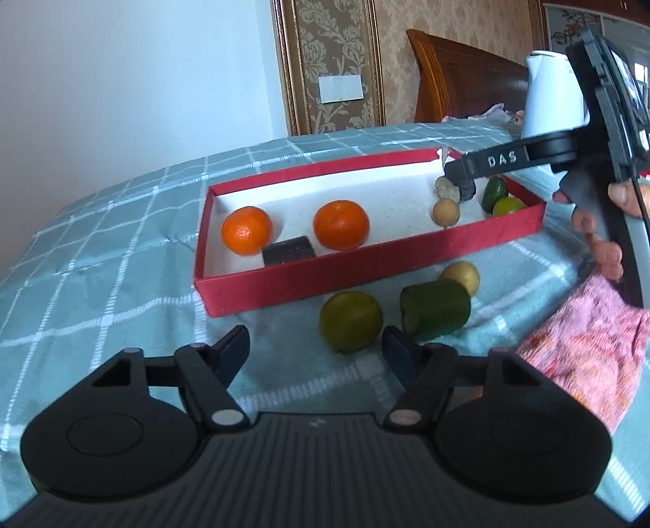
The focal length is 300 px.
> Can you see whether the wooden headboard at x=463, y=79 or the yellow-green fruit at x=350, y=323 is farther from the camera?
wooden headboard
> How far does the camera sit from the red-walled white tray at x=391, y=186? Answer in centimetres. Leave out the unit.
36
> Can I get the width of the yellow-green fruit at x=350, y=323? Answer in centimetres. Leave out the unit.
3
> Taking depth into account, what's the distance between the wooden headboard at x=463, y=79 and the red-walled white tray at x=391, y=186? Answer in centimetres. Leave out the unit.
124
